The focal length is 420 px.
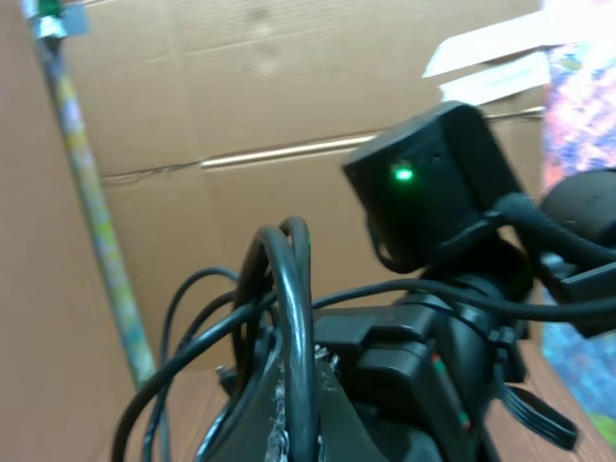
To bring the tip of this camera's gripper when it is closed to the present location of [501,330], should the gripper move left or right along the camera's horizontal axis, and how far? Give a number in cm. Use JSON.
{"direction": "right", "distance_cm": 8.0}

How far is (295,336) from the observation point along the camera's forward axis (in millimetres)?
76

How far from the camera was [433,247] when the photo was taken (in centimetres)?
19.6

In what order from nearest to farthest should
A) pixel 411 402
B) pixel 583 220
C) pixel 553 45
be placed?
pixel 411 402 → pixel 583 220 → pixel 553 45

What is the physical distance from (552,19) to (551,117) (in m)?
0.151

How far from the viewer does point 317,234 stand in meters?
0.787

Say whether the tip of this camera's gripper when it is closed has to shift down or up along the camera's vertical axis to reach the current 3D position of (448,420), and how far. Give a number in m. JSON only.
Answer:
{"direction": "down", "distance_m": 0.022}

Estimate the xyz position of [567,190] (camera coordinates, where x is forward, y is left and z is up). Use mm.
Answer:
(208, -131, 20)

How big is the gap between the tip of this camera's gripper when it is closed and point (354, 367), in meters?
0.047

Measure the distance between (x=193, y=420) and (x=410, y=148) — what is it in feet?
2.412

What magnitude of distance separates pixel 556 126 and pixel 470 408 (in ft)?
2.350

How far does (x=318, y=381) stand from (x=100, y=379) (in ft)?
2.674

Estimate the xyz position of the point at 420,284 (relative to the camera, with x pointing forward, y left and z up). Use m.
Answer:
(0.186, -0.050, -0.024)

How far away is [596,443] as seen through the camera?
0.574 metres

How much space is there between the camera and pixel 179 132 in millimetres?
762

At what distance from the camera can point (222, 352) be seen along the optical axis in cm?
88.7

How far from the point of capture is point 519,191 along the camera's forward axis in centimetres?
19.0

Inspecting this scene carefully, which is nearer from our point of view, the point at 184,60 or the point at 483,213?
the point at 483,213

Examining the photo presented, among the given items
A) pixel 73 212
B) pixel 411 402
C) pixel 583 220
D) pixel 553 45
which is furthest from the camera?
pixel 73 212

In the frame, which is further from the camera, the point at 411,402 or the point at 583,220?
the point at 583,220

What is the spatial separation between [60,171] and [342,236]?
50.8 cm

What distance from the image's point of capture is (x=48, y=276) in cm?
66.4

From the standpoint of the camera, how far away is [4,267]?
0.586 m

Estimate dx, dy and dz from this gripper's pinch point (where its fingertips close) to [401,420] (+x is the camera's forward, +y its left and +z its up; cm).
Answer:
(3.0, -2.9, -2.3)

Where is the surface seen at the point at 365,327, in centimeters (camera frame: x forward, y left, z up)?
(14.4, -2.0, -3.3)

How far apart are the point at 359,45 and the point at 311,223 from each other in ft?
1.044

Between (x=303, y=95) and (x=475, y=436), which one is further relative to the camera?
(x=303, y=95)
